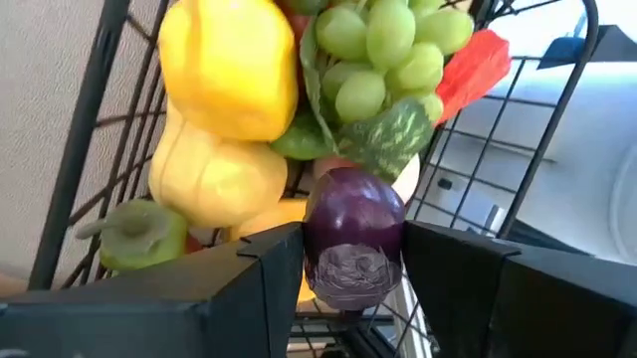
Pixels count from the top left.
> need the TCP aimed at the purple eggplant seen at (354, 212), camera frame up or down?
From the wrist cam's viewpoint, getting the tool on the purple eggplant means going up.
